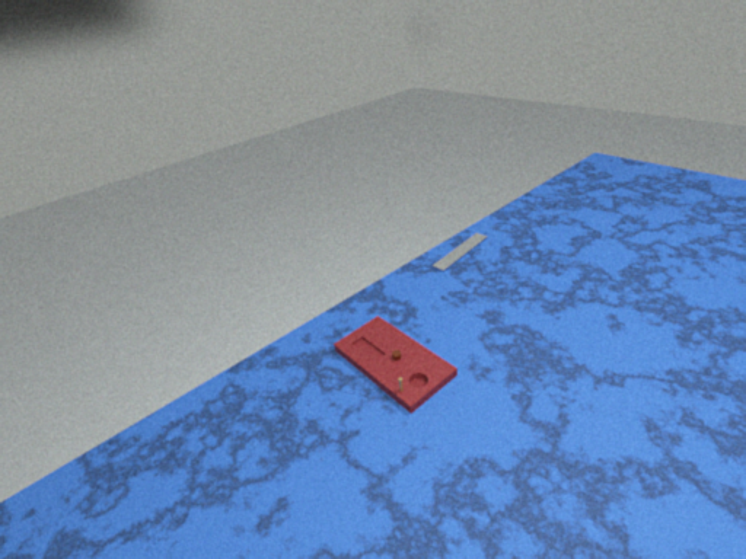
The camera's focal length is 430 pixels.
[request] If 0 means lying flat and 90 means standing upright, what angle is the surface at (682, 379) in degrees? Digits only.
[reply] 0
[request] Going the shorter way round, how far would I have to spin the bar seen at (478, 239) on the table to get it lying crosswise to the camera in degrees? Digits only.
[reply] 46
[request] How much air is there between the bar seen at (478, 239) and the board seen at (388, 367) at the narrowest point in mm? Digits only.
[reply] 171
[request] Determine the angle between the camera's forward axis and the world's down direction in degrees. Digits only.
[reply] 55
